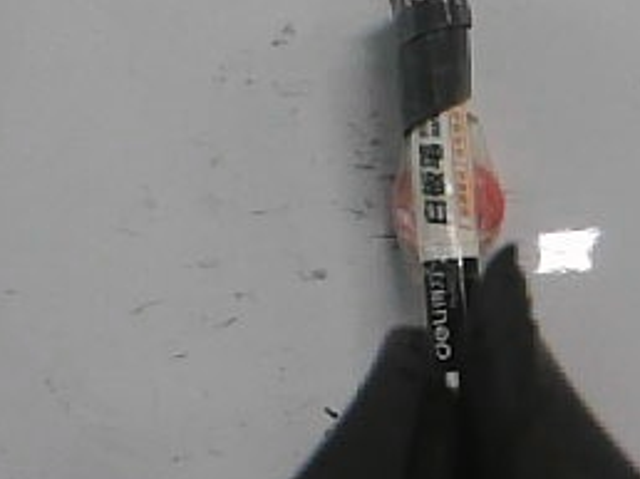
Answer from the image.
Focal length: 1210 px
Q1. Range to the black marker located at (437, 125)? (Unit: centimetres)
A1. Approximately 30.9 cm

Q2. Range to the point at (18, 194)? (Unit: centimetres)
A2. Approximately 34.7 cm

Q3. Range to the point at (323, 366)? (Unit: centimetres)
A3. Approximately 33.5 cm

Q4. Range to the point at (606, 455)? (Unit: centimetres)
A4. Approximately 9.5 cm

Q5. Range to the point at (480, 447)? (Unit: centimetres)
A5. Approximately 10.7 cm

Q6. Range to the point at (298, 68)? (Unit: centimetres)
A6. Approximately 34.1 cm

